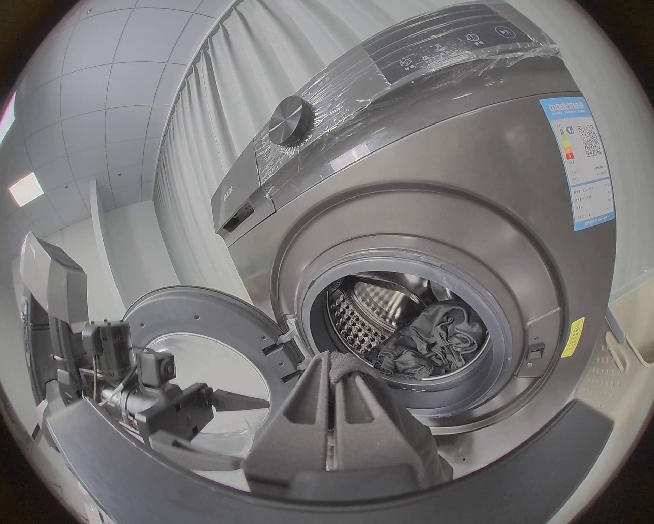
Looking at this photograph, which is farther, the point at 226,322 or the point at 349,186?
the point at 226,322

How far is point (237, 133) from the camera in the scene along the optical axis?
904mm

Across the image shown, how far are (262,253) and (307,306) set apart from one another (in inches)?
4.68

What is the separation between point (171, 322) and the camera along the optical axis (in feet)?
0.830

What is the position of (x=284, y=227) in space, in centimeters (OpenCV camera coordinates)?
(-6.1, -4.8, 24.2)

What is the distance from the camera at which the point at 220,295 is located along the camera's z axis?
0.297m

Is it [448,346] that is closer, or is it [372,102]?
[372,102]

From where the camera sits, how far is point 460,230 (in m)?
0.136

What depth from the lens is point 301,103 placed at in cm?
14.6

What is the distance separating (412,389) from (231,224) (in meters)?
0.500

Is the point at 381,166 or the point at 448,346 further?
the point at 448,346

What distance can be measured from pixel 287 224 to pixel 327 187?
3.21 inches

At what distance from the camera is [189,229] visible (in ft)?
5.794

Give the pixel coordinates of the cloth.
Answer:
(348, 365)

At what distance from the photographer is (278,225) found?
24.7 cm

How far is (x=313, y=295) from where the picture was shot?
0.875 ft

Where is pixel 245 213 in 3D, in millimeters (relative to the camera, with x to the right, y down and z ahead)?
(-140, -82, 281)

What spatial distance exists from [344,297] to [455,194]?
530mm

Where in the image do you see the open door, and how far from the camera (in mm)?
[197,328], 269 mm
